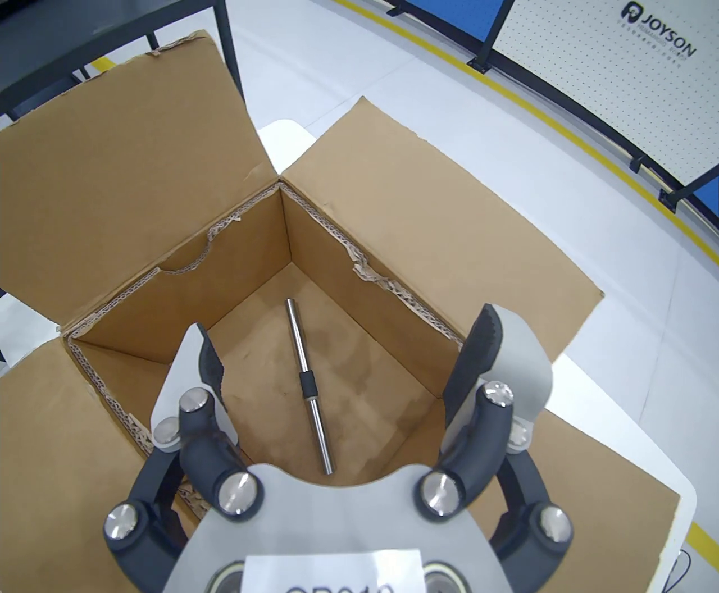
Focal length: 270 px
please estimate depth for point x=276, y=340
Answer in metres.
roughly 0.364 metres
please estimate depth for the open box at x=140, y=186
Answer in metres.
roughly 0.200 metres
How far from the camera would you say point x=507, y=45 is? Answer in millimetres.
roughly 1540 millimetres
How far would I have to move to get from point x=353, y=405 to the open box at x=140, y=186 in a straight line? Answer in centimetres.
roughly 31.5 centimetres
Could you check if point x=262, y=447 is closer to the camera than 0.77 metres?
yes
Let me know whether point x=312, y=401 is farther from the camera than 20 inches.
no
